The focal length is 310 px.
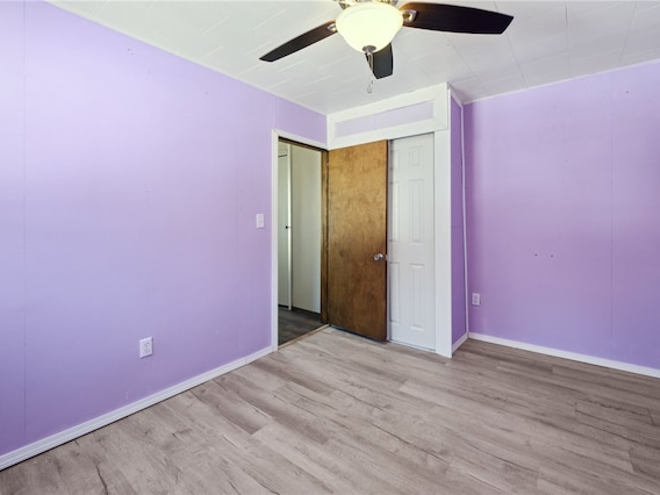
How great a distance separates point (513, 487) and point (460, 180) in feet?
8.09

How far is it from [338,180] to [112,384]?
8.53 ft

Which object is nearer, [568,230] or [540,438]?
[540,438]

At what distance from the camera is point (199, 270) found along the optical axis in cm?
239

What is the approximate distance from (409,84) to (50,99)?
248 cm

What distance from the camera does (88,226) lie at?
1.86m

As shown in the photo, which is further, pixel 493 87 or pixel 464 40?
pixel 493 87

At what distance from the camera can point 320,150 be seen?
3462 mm

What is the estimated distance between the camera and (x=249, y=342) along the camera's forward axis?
2739 millimetres

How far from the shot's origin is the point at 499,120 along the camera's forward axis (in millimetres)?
2915

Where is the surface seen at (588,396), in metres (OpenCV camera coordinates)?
(1.80, 1.03, 2.07)

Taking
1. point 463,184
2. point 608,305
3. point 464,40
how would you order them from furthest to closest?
point 463,184
point 608,305
point 464,40

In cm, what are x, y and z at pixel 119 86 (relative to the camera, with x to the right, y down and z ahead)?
(-131, -101, 198)

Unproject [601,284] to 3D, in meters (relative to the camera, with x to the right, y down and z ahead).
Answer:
(2.26, 0.30, 2.48)

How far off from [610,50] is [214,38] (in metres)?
2.76

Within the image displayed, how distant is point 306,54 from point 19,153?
1.77 metres

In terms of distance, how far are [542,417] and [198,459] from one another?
6.61 feet

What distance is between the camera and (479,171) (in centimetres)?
303

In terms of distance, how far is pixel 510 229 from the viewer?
289 cm

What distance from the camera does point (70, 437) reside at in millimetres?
1801

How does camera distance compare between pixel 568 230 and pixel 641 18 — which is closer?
pixel 641 18

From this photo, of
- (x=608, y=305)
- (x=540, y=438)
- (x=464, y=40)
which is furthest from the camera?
(x=608, y=305)

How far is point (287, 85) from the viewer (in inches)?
107
